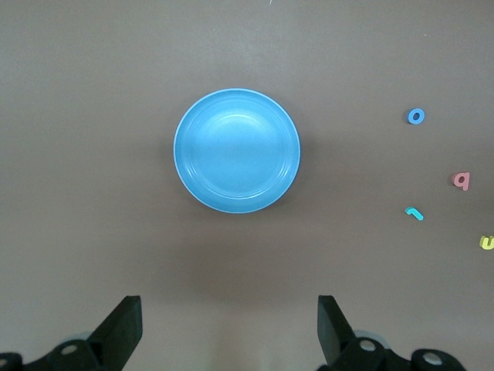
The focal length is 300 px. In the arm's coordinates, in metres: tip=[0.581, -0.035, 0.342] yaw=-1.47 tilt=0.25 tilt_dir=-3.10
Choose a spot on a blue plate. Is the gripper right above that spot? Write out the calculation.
Blue plate: pixel (236, 151)
Going straight down, the gripper lands at: (245, 157)
Gap right in the image ≈ -0.014 m
Gap up in the image ≈ 0.009 m
Image right, in the arm's axes = (cos(yaw), sin(yaw)) = (cos(-1.47), sin(-1.47)) = (0.101, -0.995)
Image up, in the arm's axes = (-sin(yaw), cos(yaw)) = (0.995, 0.101)
Move = gap right × image right + gap up × image up = -0.014 × (0.101, -0.995) + 0.009 × (0.995, 0.101) = (0.008, 0.015) m
New position = tip + move = (0.581, -0.035) + (0.008, 0.015) = (0.589, -0.020) m
Distance to move = √(0.008² + 0.015²) = 0.017 m
Lined up (within 0.02 m)? 0.017 < 0.02, so yes
